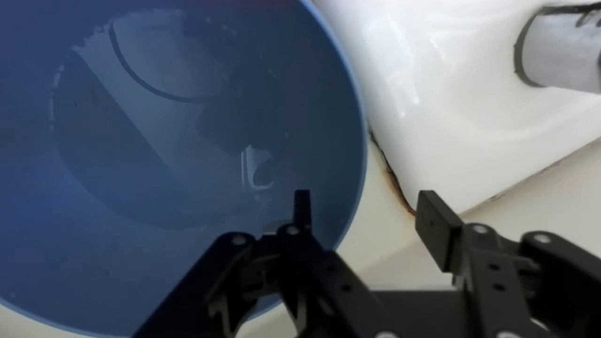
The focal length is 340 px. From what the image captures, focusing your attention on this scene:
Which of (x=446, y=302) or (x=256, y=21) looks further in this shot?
(x=256, y=21)

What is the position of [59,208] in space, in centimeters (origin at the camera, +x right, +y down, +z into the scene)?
(-12.2, 1.9, 17.3)

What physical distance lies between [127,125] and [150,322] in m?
0.128

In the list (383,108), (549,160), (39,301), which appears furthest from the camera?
(549,160)

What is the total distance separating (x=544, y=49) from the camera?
0.593 ft

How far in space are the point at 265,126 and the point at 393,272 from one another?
0.462 feet

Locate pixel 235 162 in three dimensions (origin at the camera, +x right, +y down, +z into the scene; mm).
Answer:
(-38, -5, 196)

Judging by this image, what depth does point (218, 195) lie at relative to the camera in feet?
0.662

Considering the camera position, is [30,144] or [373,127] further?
[373,127]

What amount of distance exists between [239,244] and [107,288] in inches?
3.84

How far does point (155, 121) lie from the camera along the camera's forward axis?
181 mm

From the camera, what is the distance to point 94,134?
17.9cm

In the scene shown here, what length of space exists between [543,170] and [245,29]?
8.55 inches

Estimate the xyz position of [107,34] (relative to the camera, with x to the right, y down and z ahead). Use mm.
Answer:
(-92, -64, 162)

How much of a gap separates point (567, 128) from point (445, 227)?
0.507ft

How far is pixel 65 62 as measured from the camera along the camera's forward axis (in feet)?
0.532

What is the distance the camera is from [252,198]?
20.1 centimetres

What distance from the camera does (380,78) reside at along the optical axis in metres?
0.186

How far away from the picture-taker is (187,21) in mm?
165

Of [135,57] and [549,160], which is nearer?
[135,57]

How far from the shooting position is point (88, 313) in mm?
155

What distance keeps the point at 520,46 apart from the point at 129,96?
0.215 meters

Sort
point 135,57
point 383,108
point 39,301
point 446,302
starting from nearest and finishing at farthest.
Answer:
point 446,302 < point 39,301 < point 135,57 < point 383,108
